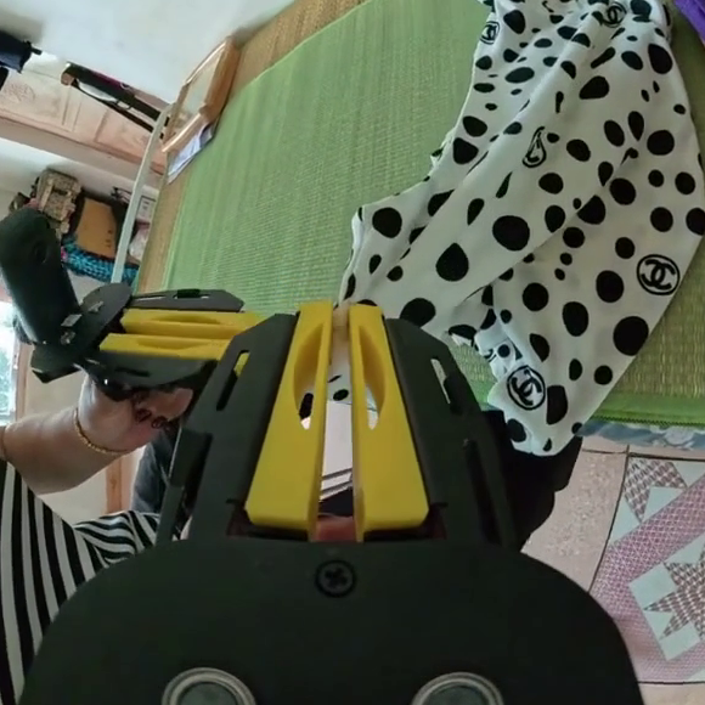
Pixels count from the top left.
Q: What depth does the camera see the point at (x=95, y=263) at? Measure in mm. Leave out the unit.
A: 2063
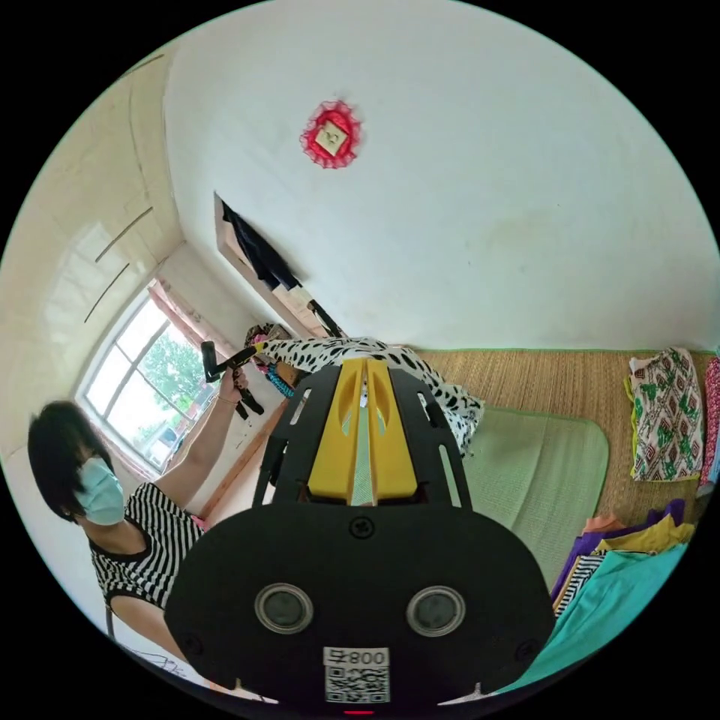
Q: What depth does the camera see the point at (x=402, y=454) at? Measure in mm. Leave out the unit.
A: 69
